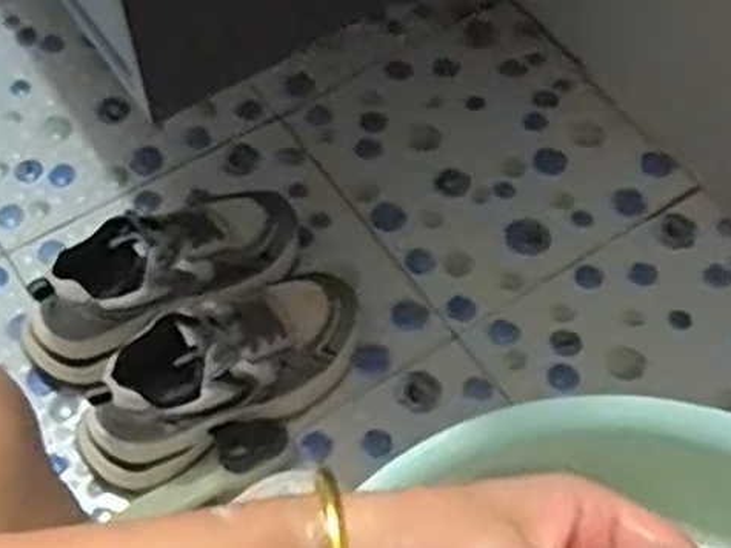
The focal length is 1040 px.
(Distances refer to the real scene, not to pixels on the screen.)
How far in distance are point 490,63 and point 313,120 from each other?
0.670 feet

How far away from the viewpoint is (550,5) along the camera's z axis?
3.696ft

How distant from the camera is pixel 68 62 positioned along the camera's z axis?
1065mm

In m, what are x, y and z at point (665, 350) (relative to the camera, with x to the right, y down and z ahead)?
(0.263, 0.067, 0.918)

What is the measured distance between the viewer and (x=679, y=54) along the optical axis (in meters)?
1.076

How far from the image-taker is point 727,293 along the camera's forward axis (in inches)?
37.28

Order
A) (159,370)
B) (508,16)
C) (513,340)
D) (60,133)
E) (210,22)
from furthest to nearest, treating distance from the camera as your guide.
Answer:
(508,16) → (60,133) → (513,340) → (159,370) → (210,22)

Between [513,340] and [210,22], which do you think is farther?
[513,340]

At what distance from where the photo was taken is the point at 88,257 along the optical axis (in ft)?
2.698

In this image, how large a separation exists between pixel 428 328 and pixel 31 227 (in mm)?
384

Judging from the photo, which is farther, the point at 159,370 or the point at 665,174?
the point at 665,174

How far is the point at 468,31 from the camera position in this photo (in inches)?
43.90

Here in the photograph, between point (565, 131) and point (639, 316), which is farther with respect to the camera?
point (565, 131)

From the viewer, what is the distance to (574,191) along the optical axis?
99.8 centimetres

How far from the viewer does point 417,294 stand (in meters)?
0.937

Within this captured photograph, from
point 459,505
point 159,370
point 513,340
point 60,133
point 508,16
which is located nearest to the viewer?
point 459,505

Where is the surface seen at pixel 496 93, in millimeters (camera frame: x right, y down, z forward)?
(133, -184, 1062)

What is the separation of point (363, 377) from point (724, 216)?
37.5 centimetres

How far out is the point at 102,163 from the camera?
100.3cm

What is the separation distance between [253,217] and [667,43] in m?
0.482

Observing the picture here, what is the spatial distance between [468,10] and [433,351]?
0.425 metres

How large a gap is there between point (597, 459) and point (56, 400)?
1.593 ft

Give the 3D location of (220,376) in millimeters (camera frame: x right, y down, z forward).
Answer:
(-110, 78, 787)
